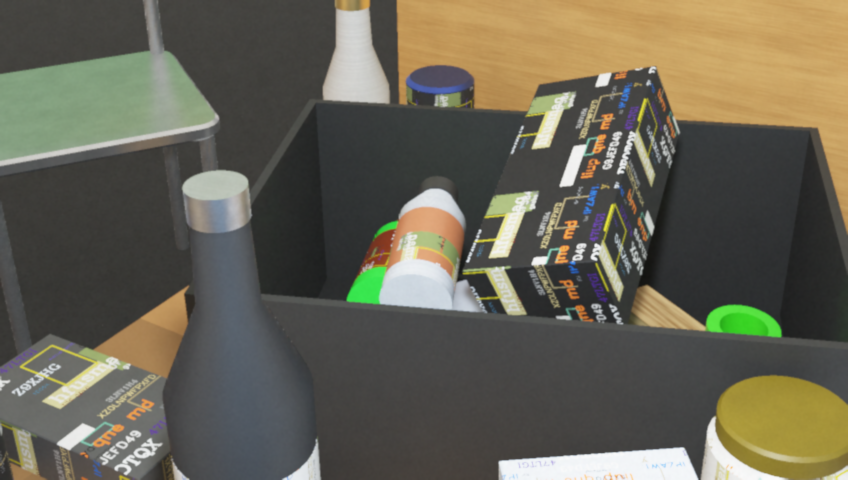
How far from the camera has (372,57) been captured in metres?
1.05

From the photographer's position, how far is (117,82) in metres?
2.28

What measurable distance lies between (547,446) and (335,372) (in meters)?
0.14

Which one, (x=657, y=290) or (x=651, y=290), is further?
(x=657, y=290)

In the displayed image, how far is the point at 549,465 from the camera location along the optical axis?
0.57 meters

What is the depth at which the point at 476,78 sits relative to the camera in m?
1.22

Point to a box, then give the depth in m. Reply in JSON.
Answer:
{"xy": [577, 200], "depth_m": 0.758}

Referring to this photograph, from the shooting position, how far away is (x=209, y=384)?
0.57 m

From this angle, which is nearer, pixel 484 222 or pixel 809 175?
pixel 484 222

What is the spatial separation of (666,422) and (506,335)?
0.11 m

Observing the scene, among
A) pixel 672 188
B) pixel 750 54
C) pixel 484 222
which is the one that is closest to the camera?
pixel 484 222

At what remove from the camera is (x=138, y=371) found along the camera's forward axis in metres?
0.86

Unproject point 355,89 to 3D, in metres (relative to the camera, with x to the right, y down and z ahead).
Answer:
(-0.060, -0.133, 1.044)

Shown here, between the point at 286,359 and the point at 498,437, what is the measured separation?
0.623 feet

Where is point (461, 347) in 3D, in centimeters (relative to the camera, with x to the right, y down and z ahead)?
(2.2, 6.3, 69.5)

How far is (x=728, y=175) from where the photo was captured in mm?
930

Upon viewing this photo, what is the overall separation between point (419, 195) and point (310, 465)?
0.961 ft

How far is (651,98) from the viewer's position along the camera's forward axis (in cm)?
82.1
